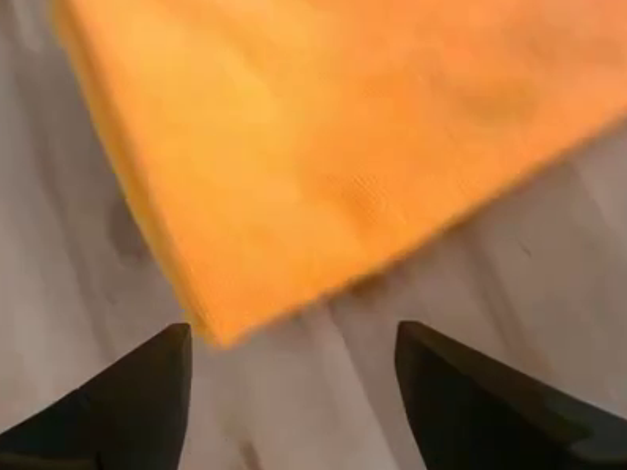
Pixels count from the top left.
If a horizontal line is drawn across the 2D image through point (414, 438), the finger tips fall above it.
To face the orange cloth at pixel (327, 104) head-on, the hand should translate 15 mm to the right and 43 mm up.
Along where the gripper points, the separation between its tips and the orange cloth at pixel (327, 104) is 84 mm.
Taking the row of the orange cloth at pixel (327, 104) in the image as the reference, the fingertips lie below it.
